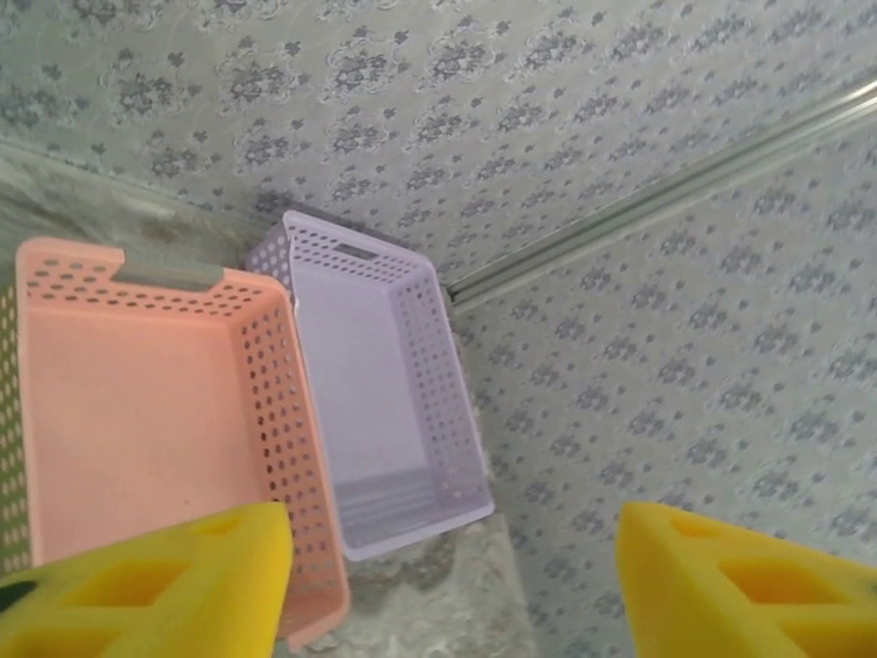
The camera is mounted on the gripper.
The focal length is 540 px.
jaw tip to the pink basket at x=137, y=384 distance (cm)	42.5
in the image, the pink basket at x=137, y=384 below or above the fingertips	above
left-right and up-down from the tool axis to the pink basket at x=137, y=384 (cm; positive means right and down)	-25.6, 15.6
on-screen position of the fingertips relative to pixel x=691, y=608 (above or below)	above
